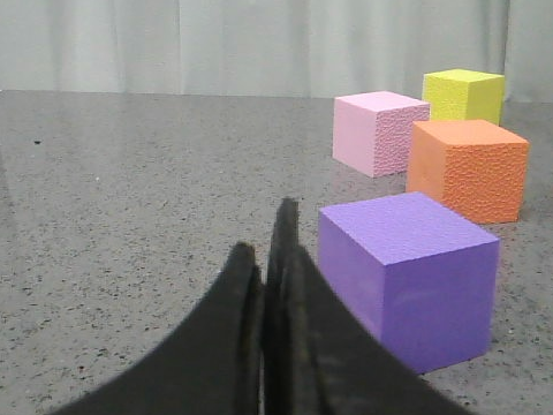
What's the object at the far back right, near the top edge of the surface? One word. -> Cube
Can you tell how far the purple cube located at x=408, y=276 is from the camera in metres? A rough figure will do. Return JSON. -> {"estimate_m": 0.24}
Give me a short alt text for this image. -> Colored cubes on a speckled gray surface
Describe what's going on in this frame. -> Four solid-colored blocks, purple, orange, pink and yellow, sit on the right side of a gray speckled surface, running from the foreground toward the back. A dark, blurry pointed shape, likely part of the gripper, sticks up from the bottom center. The left side of the surface is empty, and there's a pale backdrop behind it.
